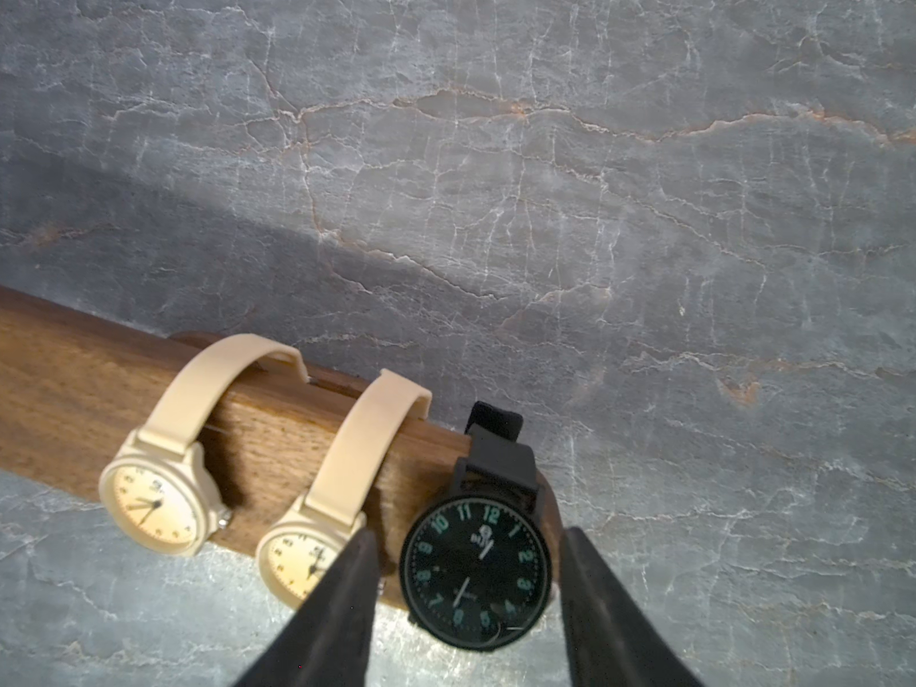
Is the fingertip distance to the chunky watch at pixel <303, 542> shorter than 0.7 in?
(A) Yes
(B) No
B
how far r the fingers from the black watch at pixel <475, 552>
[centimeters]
0.9 cm
